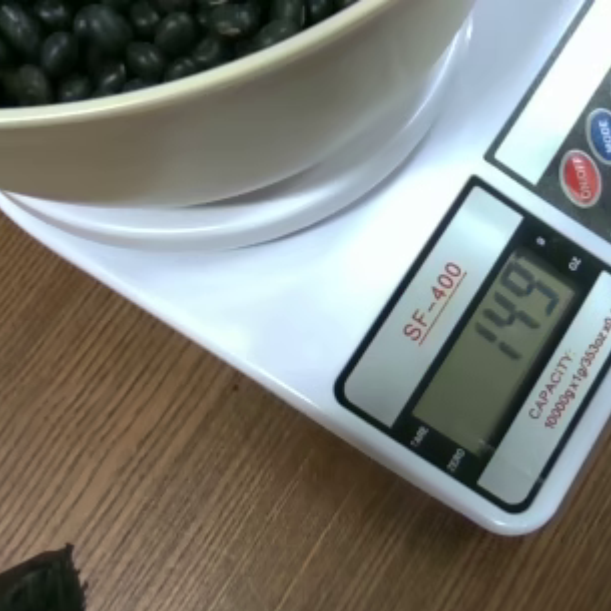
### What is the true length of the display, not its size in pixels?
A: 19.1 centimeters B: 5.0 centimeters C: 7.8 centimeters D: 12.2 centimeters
B: 5.0 centimeters

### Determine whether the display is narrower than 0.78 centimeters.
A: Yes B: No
B: No

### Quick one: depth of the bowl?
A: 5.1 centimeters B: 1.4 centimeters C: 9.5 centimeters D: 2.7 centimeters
C: 9.5 centimeters

